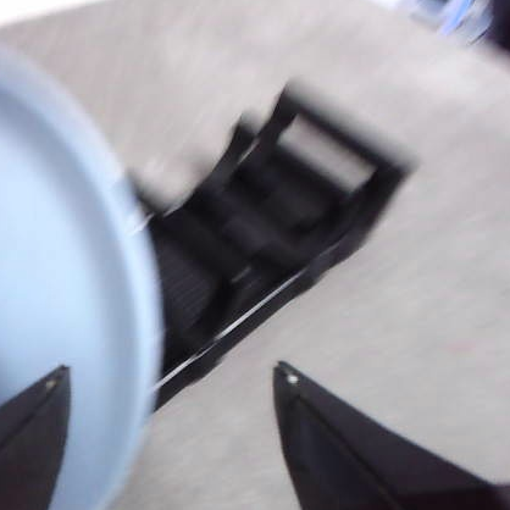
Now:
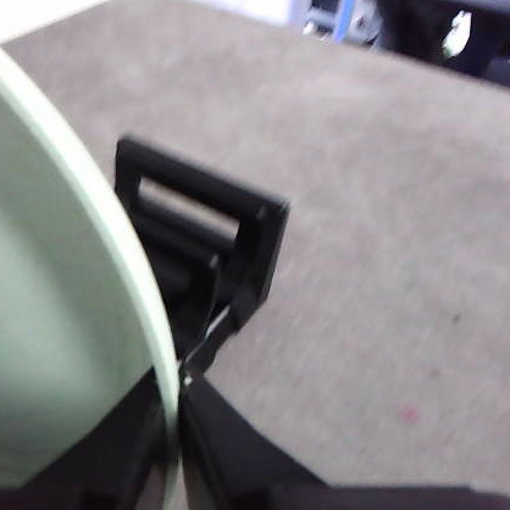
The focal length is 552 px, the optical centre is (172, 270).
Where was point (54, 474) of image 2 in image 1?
on the gripper
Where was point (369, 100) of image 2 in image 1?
[473, 98]
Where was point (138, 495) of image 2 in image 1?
on the gripper
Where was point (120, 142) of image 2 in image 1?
[280, 92]
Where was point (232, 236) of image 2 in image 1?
[355, 184]
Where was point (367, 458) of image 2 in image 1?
[431, 365]
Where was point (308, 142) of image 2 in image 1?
[415, 124]
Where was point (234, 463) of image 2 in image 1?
on the gripper
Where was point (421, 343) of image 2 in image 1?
[485, 298]
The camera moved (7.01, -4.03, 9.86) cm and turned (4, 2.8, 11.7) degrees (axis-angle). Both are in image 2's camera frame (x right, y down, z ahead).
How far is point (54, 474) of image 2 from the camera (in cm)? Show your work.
In image 1: it moves with the camera, so can't triangulate
Depth: about 8.3 cm
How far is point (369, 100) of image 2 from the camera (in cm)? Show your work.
In image 1: (473, 98)
Lens distortion: small
With the camera's turn undone = (473, 98) rotated by (-4, -2.8, -11.7) degrees = (398, 91)
Shift in x = 398 - 369 = 29 px
Pixels from centre = 398 - 172 = 226 px
Depth = (focal length * move right - pixels from centre * move ahead) / shift = (552 * 7.01 - 226 * 9.86) / 29 = (3869.52 - 2228.36) / 29 = 1641.16 / 29 = 56.6 cm
